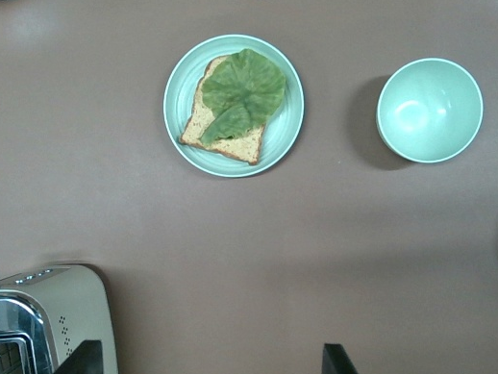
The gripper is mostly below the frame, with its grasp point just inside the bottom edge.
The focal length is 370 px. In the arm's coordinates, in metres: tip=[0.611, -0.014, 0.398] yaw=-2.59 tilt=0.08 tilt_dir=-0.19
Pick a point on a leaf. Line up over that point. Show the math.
Leaf: at (243, 91)
Where the gripper would land: (245, 254)
Gap right in the picture ~ 0.001 m
Gap up in the picture ~ 0.235 m
Picture right, in the arm's axes = (cos(yaw), sin(yaw)) = (cos(-2.59), sin(-2.59)) = (-0.852, -0.524)
Picture up, in the arm's axes = (-sin(yaw), cos(yaw)) = (0.524, -0.852)
Move = gap right * picture right + gap up * picture up = 0.001 * (-0.852, -0.524) + 0.235 * (0.524, -0.852) = (0.122, -0.201) m
New position = tip + move = (0.611, -0.014) + (0.122, -0.201) = (0.733, -0.215) m
Length of the move = sqrt(0.122**2 + (-0.201)**2) = 0.235 m
Already lined up (within 0.02 m)? 0.235 >= 0.02, so no
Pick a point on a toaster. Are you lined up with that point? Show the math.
Toaster: at (23, 322)
Where the gripper would land: (245, 254)
Gap right in the picture ~ -0.243 m
Gap up in the picture ~ -0.053 m
Picture right, in the arm's axes = (cos(yaw), sin(yaw)) = (cos(-2.59), sin(-2.59)) = (-0.852, -0.524)
Picture up, in the arm's axes = (-sin(yaw), cos(yaw)) = (0.524, -0.852)
Move = gap right * picture right + gap up * picture up = -0.243 * (-0.852, -0.524) + (-0.053) * (0.524, -0.852) = (0.179, 0.172) m
New position = tip + move = (0.611, -0.014) + (0.179, 0.172) = (0.790, 0.158) m
Length of the move = sqrt(0.179**2 + 0.172**2) = 0.248 m
Lined up (within 0.02 m)? 0.248 >= 0.02, so no
